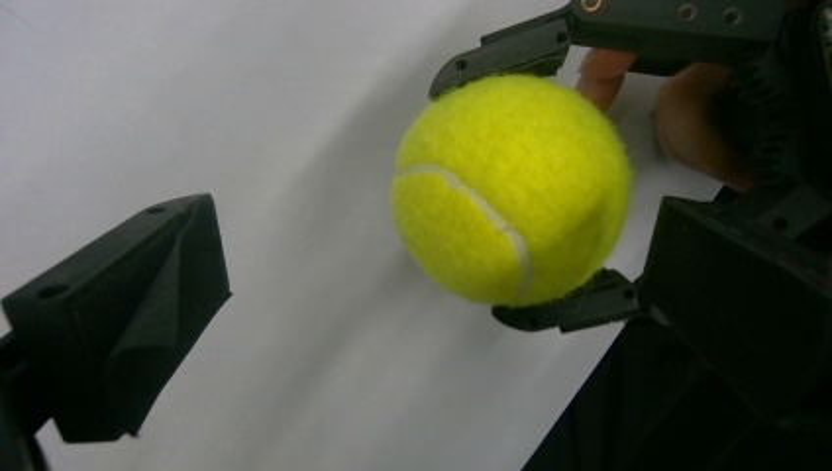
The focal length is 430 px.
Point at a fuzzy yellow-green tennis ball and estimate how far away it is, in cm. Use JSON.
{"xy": [513, 179], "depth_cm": 9.8}
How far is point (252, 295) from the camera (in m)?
0.182
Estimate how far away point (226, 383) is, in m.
0.182
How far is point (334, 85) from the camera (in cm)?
18.5
